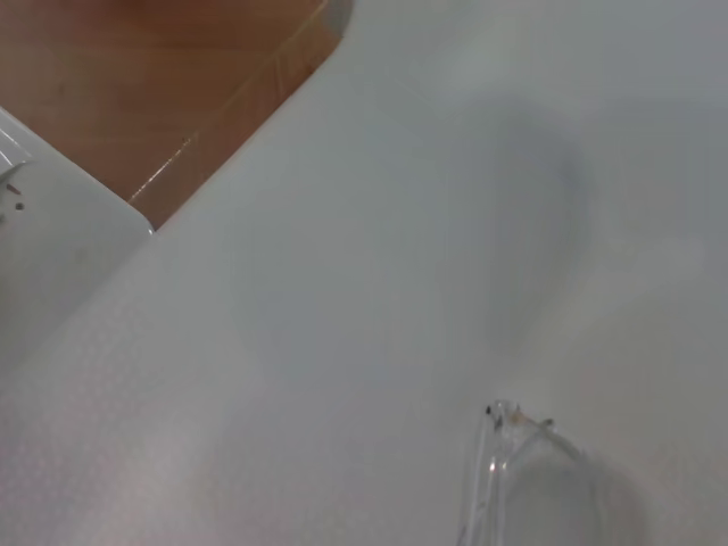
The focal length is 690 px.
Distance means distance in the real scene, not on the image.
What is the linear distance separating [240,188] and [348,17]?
0.234 ft

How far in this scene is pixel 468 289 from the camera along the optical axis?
0.720ft

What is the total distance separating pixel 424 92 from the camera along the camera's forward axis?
0.759ft

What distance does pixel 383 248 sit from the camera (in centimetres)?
21.4

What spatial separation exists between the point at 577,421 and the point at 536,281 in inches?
1.85

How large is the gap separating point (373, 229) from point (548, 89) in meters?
0.089

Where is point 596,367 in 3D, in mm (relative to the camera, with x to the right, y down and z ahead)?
(75, 31, 230)

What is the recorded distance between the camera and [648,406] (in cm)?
23.4

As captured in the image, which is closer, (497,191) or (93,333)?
(93,333)

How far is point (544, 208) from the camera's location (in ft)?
0.773

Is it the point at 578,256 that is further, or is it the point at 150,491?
the point at 578,256

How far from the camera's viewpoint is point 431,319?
0.213 meters

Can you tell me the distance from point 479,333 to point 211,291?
0.083 m

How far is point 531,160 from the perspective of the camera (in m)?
0.239

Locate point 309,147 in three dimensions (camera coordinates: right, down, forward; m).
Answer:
(-0.019, -0.040, 0.214)

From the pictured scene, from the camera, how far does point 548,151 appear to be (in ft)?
0.794

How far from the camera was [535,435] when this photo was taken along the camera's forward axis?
0.717ft

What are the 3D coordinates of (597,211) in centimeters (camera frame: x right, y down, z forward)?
(7.9, -2.2, 24.2)

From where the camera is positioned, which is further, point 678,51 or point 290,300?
point 678,51

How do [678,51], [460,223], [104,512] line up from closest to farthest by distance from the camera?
[104,512]
[460,223]
[678,51]

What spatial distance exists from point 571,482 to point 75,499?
145 millimetres

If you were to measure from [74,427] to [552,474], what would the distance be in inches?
5.54

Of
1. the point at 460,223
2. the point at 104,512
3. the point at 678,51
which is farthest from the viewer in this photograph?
the point at 678,51
